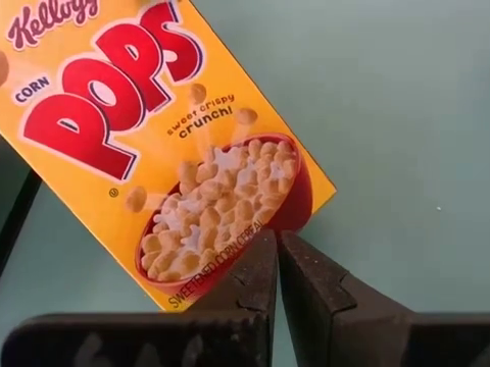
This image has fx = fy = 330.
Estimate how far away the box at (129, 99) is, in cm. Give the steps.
Physical span ≈ 7.6 cm
Edges: (43, 178), (209, 26)
Span in the image = sqrt((209 - 43)^2 + (178 - 26)^2) = 225 px
Distance from the camera = focal length * physical span / span in the image = 330 * 7.6 / 225 = 11.1 cm
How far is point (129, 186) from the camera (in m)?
0.11
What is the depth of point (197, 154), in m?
0.12
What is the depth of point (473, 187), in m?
0.14
